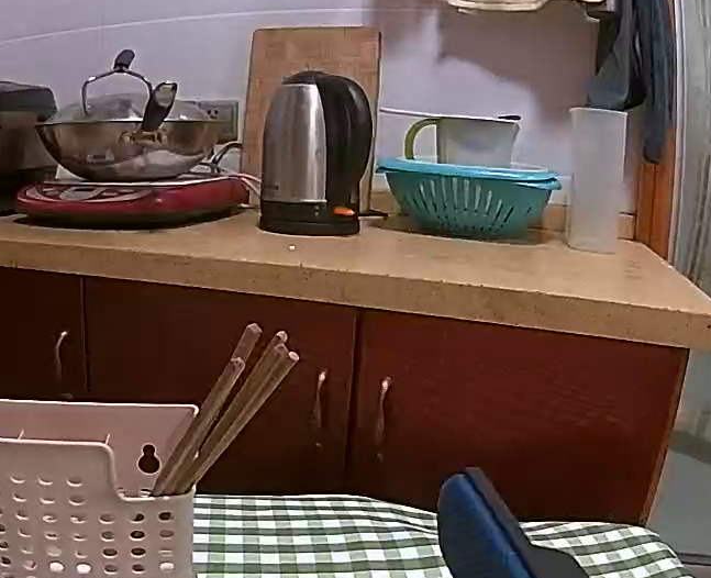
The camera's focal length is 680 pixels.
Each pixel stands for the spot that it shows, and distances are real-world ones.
(1) Please give distance of point (601, 308) from point (515, 415).
Solution: 15.4 centimetres
(2) How far is it from point (18, 123) over to point (119, 41)?
Solution: 39.5 centimetres
(3) Is point (170, 329) further back in the scene than point (119, 41)? (yes/no)
Solution: no
(4) Find the depth of point (515, 415).
Solution: 72.8 centimetres
(5) Point (170, 329) and point (81, 511): distance?
Solution: 42.8 centimetres
(6) Which one's nearer, point (18, 123) or point (601, 308)?
Solution: point (601, 308)
(7) Compared with point (81, 511), is point (43, 154) farther from the camera? (yes/no)
Solution: yes
